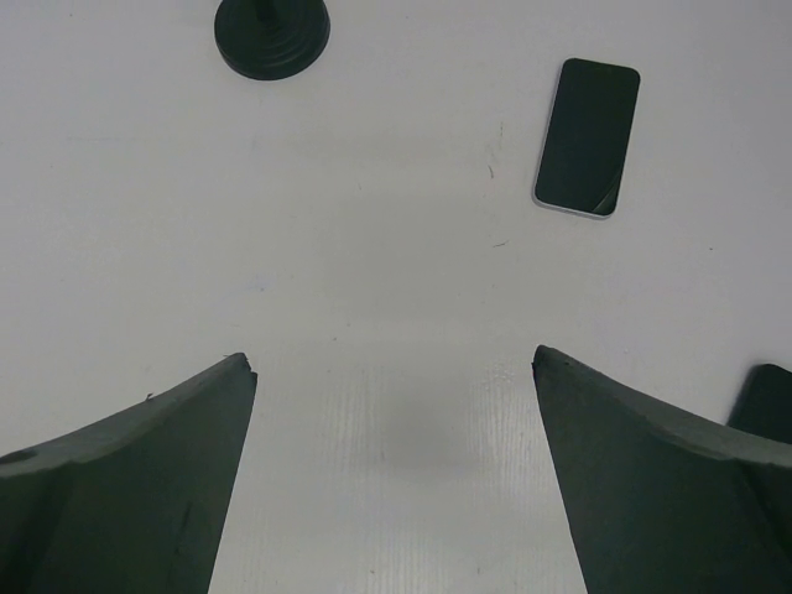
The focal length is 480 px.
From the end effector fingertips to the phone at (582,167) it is 33.8 cm.
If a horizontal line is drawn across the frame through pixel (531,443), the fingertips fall above it.
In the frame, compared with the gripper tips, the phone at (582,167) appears higher.
